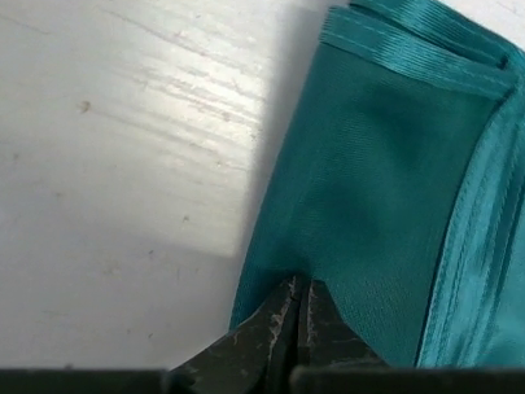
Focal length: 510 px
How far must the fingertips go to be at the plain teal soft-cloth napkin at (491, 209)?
Right now, the plain teal soft-cloth napkin at (491, 209) is 0.074 m from the gripper tips.

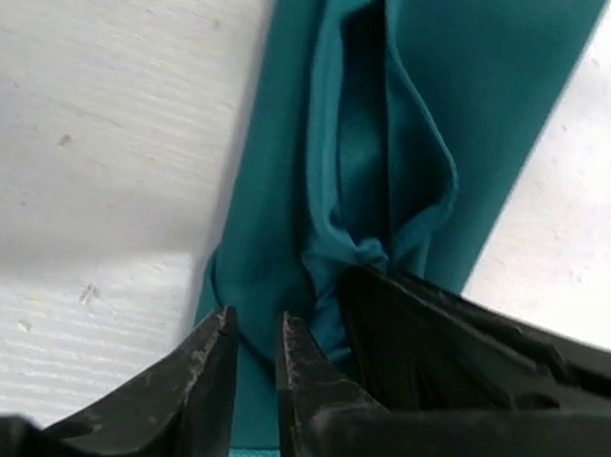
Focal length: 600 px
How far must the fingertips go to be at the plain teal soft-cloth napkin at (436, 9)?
Right now, the plain teal soft-cloth napkin at (436, 9) is 0.089 m from the gripper tips.

